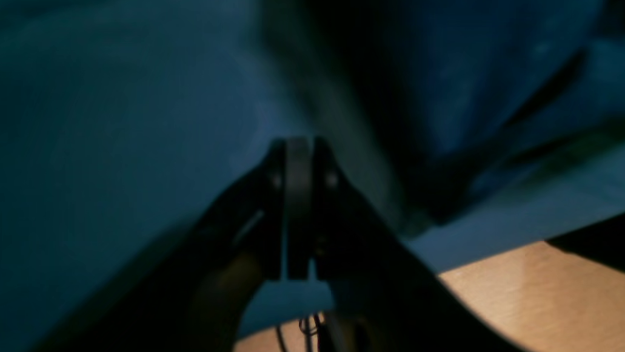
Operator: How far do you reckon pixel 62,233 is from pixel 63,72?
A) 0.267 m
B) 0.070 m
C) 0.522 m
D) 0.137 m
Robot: B) 0.070 m
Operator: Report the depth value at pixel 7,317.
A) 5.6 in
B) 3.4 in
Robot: A) 5.6 in
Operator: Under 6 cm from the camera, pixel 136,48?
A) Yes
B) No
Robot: B) No
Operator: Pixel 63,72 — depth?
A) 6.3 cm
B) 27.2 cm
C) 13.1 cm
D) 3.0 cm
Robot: C) 13.1 cm
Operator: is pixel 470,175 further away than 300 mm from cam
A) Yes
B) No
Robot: B) No
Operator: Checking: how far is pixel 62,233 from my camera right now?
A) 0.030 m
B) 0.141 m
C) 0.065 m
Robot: B) 0.141 m
